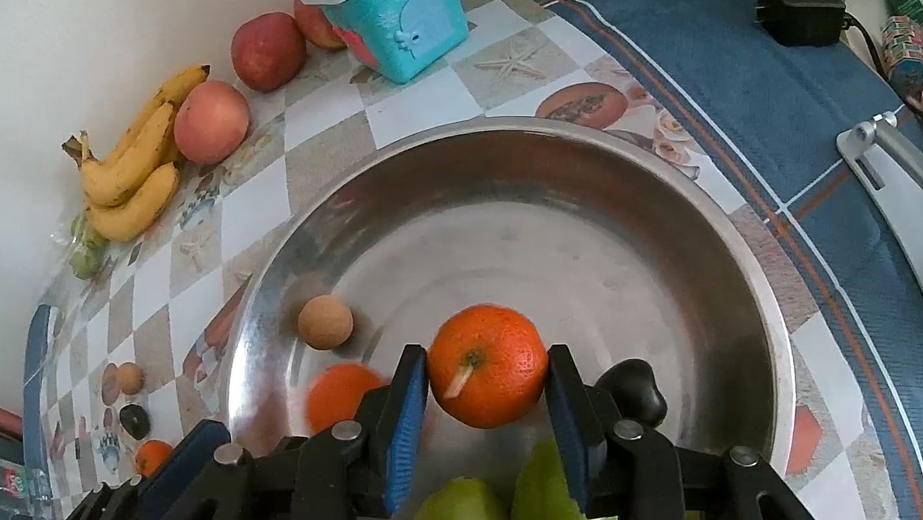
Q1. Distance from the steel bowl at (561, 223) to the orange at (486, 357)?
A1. 89 millimeters

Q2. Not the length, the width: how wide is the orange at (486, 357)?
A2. 34 millimeters

